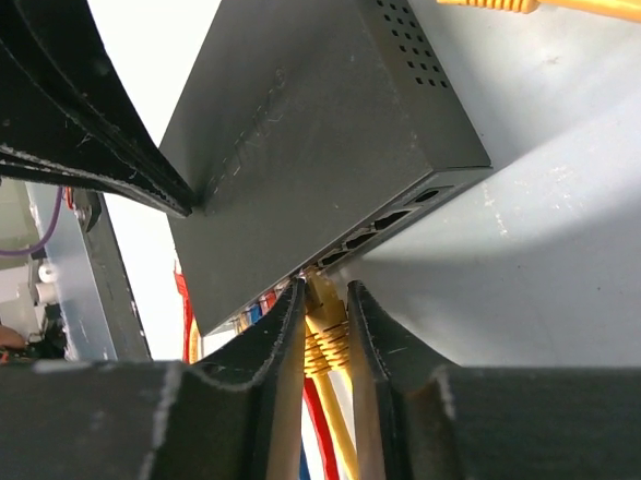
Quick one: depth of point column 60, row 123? 12.7 cm
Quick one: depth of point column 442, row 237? 12.9 cm
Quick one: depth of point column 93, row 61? 12.8 cm
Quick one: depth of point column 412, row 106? 9.9 cm
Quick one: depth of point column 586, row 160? 9.4 cm
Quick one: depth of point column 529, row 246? 10.8 cm
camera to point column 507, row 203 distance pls 11.1 cm
